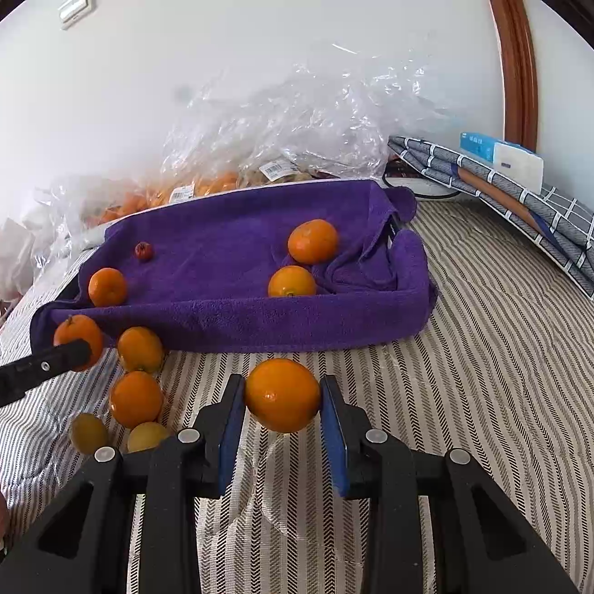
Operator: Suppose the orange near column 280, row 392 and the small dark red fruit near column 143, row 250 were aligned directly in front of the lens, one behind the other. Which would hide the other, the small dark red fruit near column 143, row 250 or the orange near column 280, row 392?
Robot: The orange.
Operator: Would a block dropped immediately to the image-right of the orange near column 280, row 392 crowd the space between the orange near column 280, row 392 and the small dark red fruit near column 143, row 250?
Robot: No.
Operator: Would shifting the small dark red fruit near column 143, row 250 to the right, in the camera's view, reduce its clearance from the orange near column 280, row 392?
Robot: Yes.
